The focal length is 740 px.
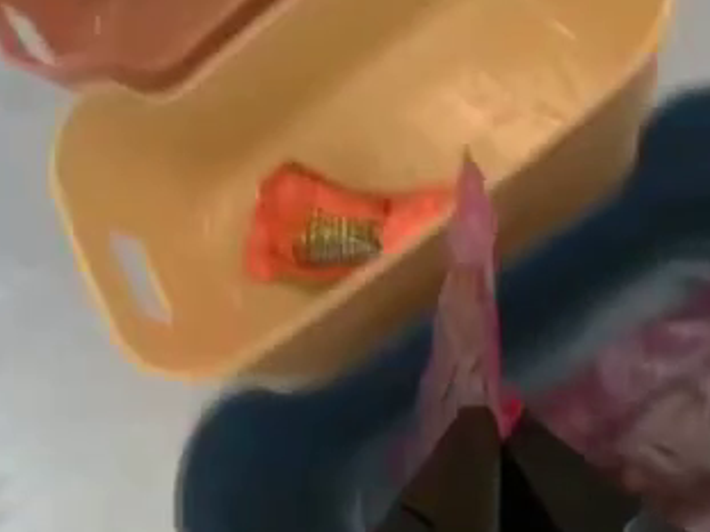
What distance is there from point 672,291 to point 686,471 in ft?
0.15

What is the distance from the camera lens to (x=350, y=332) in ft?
0.56

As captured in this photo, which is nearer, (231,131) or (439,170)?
(439,170)

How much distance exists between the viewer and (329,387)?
179 mm

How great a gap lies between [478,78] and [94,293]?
0.13 meters

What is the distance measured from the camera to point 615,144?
0.544 feet

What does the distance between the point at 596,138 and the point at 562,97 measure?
5.7cm

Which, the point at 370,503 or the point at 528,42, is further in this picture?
the point at 528,42

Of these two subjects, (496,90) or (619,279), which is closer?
(619,279)

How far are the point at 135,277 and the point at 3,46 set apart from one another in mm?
89

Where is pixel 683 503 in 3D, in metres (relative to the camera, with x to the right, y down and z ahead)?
(0.075, 0.054, 0.160)

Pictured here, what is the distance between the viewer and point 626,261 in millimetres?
184

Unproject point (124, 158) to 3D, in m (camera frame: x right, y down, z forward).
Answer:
(-0.066, -0.031, 0.228)

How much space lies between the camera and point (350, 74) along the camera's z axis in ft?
0.81

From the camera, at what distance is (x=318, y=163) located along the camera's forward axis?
244mm

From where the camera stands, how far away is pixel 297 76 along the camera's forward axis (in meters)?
0.24

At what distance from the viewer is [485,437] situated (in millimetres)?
88

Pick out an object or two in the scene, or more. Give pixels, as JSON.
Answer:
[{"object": "pink crinkly wrapped sweet", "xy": [466, 297]}]
